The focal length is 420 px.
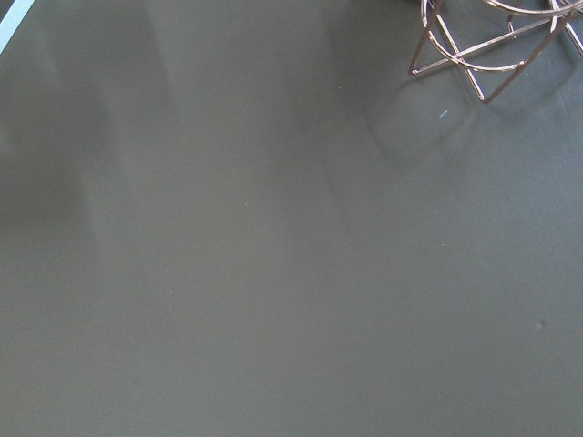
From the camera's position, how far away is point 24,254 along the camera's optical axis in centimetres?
33.4

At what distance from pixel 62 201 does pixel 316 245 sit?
206mm

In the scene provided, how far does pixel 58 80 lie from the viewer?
1.164 ft

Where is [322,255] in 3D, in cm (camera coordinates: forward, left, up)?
(32.1, -2.3, -2.6)

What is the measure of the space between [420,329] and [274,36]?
0.26 metres

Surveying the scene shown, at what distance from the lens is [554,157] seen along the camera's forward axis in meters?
0.32

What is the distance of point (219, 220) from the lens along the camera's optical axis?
329 mm

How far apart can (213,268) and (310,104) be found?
150 millimetres

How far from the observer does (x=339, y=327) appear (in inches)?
12.28

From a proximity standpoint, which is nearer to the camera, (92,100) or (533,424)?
(533,424)

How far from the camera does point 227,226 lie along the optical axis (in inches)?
12.91

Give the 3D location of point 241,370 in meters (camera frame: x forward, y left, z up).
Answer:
(0.311, 0.037, -0.110)

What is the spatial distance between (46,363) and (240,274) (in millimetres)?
161

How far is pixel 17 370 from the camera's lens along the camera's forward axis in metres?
0.32

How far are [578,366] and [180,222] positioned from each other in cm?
30.9

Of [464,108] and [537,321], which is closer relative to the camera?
[537,321]

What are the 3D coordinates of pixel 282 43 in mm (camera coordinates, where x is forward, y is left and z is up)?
(349, 7, 146)

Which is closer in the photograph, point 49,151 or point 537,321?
point 537,321

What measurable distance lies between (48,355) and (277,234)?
196 millimetres

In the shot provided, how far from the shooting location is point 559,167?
12.63 inches

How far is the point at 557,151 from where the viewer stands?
0.32 meters
